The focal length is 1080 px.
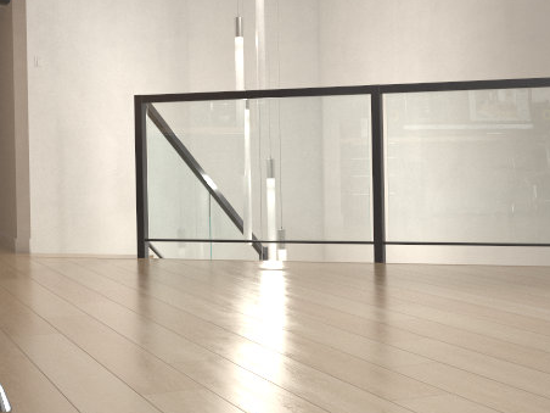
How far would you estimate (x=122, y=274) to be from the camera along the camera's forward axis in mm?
5781

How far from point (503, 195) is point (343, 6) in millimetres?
3813

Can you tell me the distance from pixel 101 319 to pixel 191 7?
17.9 feet

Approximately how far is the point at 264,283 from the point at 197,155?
150 centimetres

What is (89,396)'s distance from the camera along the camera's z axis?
2.86 meters

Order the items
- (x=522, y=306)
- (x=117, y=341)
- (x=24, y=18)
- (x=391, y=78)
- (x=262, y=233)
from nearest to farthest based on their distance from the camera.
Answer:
(x=117, y=341)
(x=522, y=306)
(x=262, y=233)
(x=24, y=18)
(x=391, y=78)

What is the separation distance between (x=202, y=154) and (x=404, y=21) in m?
2.45

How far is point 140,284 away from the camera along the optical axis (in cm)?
532

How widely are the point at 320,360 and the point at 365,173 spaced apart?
2.92 metres

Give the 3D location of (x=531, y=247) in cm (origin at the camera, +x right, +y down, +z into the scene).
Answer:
(161, 26, 675)

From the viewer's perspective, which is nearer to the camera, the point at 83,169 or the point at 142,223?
the point at 142,223

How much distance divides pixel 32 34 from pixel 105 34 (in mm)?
895

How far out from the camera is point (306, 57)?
9.64 metres

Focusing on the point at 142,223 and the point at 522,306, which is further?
the point at 142,223

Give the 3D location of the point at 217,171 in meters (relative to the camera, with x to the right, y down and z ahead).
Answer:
(-0.34, -0.21, 6.48)

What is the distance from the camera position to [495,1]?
7.00 m

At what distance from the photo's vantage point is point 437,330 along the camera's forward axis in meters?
3.74

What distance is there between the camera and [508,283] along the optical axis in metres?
5.01

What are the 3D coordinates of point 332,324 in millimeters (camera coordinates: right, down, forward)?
(211, 428, 3936)

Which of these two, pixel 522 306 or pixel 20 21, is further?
pixel 20 21

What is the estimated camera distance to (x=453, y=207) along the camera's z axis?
5907 millimetres

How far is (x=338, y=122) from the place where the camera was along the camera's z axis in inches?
242

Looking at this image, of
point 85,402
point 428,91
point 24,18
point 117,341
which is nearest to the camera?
point 85,402
